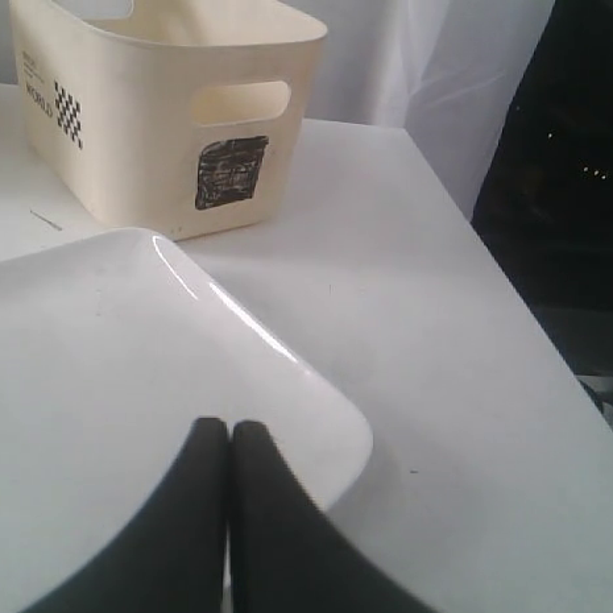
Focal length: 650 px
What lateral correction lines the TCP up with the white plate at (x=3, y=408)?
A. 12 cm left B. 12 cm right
A

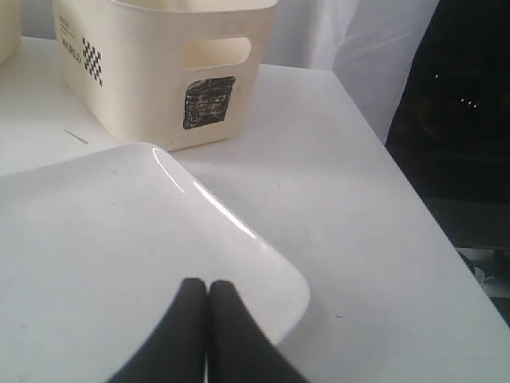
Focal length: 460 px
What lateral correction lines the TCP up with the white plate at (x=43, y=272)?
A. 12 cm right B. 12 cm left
B

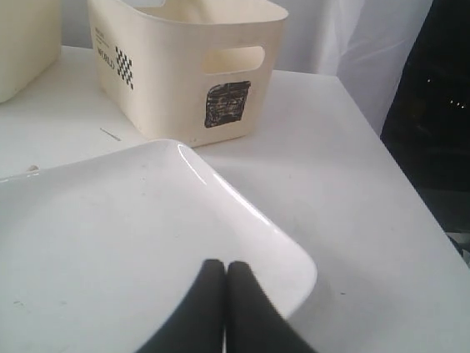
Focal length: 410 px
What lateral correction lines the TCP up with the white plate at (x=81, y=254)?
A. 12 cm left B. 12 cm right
A

